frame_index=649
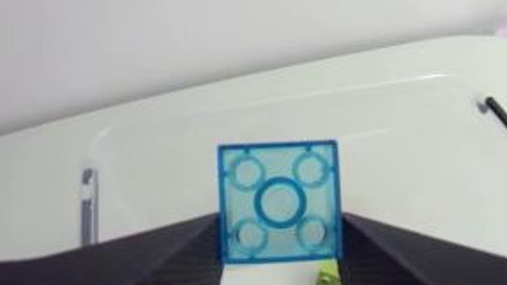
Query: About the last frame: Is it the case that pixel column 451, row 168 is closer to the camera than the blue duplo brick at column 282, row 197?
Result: no
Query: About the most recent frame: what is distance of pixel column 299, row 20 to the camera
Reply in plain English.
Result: The camera is separated from pixel column 299, row 20 by 55.8 centimeters.
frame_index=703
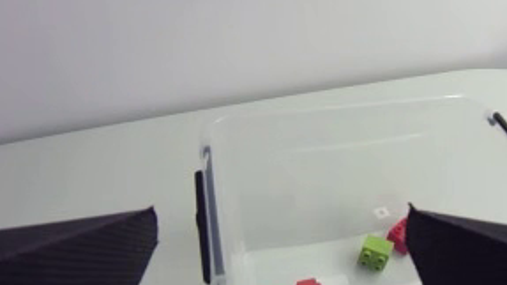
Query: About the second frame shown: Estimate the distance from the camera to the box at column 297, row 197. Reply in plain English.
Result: The depth of the box at column 297, row 197 is 40.8 centimeters.
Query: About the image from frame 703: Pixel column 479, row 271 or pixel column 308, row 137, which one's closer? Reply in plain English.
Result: When pixel column 308, row 137 and pixel column 479, row 271 are compared by distance to the camera, the closer is pixel column 479, row 271.
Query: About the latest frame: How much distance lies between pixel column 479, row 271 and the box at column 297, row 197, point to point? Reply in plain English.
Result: The vector from pixel column 479, row 271 to the box at column 297, row 197 has a length of 34.1 centimeters.
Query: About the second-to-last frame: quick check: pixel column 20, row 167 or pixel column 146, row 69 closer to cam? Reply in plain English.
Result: Of pixel column 20, row 167 and pixel column 146, row 69, the camera is closer to pixel column 20, row 167.
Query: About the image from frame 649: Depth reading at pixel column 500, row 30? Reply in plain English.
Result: The distance from the camera to pixel column 500, row 30 is 74.5 centimeters.
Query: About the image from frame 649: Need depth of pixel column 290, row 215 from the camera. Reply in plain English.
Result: From the look of it, pixel column 290, row 215 is 10.2 centimeters from the camera.
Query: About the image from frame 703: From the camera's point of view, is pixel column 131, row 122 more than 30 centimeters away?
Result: yes
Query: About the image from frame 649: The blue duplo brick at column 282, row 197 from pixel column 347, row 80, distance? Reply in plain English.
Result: The vector from the blue duplo brick at column 282, row 197 to pixel column 347, row 80 has a length of 49.1 centimeters.
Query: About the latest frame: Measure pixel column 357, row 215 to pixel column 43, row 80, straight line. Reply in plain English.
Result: Pixel column 357, row 215 and pixel column 43, row 80 are 47.7 centimeters apart.
